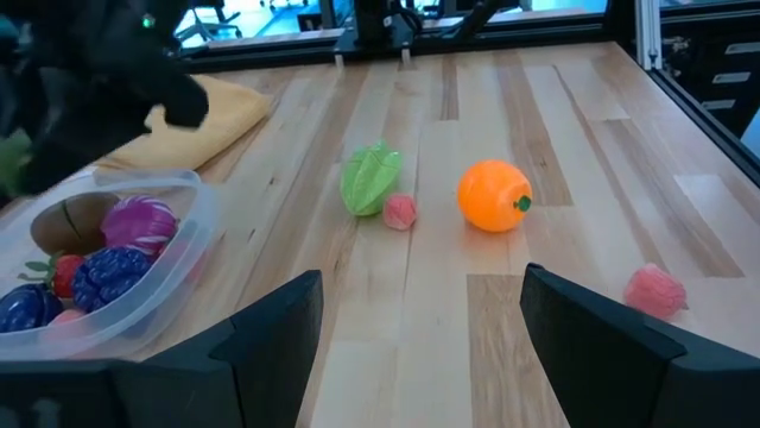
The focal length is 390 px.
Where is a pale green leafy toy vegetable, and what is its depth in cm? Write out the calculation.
Pixel: (373, 167)
Edges: (345, 164), (392, 191)
Span in the image = √((392 − 345)² + (191 − 164)²) = 54 px
Actual span ≈ 5.0 cm
Distance from the camera = focal length × actual span ÷ span in the image = 390 × 5.0 ÷ 54 = 36.1 cm
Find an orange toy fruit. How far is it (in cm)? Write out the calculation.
Pixel: (494, 194)
Edges: (462, 179), (525, 211)
Span in the image = √((525 − 462)² + (211 − 179)²) = 71 px
Actual span ≈ 5.3 cm
Distance from the camera = focal length × actual span ÷ span in the image = 390 × 5.3 ÷ 71 = 29.1 cm
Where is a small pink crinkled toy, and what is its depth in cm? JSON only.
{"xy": [656, 291], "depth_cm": 22.9}
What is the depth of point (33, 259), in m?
0.35
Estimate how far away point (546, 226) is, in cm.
31.0
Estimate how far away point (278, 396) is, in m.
0.07
